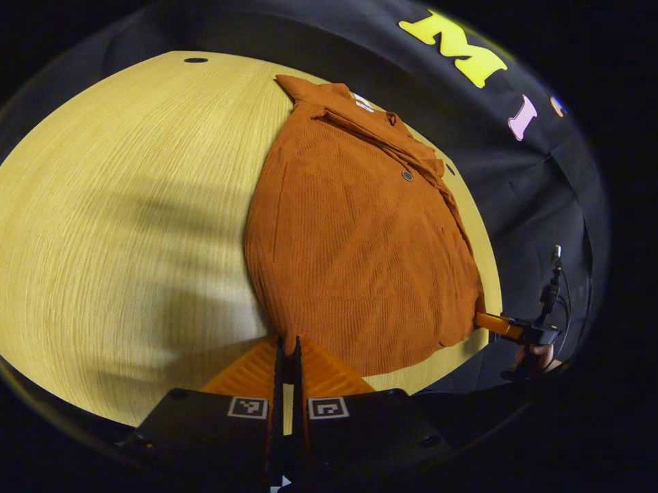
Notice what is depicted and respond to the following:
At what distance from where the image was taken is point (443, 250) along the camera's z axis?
1.009 ft

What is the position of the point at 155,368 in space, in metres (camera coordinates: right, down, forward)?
(-0.099, 0.084, 0.079)

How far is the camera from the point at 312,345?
0.128 m

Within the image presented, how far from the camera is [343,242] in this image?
0.195 m

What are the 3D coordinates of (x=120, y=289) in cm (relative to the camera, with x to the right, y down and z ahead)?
(-12.2, 2.9, 8.4)

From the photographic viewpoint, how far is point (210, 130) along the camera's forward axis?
6.47 inches

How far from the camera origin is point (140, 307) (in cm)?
8.9

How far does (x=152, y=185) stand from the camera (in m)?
0.117

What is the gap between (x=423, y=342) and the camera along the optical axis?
0.211 metres

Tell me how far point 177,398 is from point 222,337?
64 millimetres

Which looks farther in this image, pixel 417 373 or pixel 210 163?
pixel 417 373

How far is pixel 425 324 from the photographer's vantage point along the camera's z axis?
220mm

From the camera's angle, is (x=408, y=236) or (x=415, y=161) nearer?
(x=408, y=236)

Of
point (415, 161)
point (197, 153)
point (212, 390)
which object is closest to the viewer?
point (212, 390)

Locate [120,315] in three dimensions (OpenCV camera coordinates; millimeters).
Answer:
(-121, 48, 78)

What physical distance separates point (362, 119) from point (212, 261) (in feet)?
1.124

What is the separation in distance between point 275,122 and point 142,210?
0.191 metres

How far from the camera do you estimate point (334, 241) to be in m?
0.190

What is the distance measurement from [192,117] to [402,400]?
0.296 m

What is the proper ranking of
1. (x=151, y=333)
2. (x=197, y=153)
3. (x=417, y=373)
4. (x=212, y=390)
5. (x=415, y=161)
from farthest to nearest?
(x=415, y=161), (x=417, y=373), (x=197, y=153), (x=151, y=333), (x=212, y=390)

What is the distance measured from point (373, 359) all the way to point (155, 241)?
7.99 inches

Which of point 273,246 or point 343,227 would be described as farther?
point 343,227

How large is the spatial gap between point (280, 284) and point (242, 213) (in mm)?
66
